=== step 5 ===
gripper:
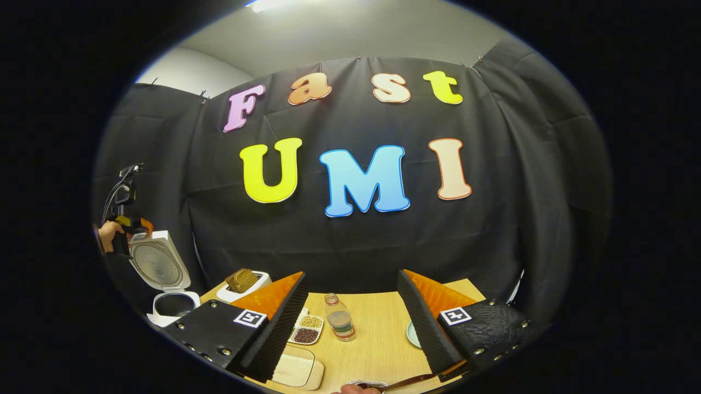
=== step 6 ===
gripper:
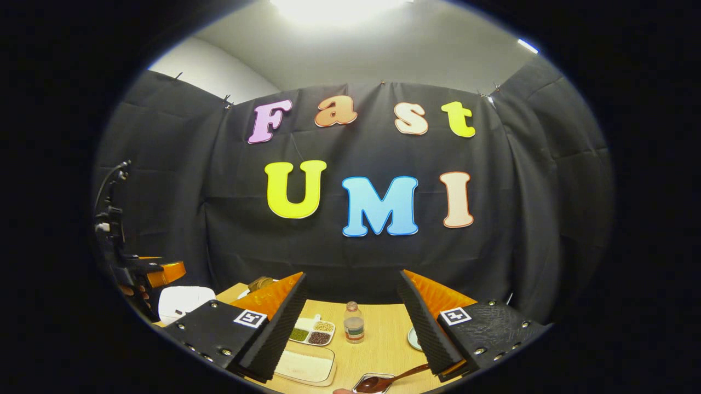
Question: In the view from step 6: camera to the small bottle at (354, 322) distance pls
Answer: Around 364 mm

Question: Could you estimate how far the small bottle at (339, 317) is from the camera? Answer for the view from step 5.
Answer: Around 310 mm

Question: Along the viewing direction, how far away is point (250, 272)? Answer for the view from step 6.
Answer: Around 754 mm

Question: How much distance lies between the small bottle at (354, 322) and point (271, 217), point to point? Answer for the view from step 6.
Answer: Around 635 mm

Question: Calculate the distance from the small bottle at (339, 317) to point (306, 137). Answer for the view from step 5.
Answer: Around 722 mm

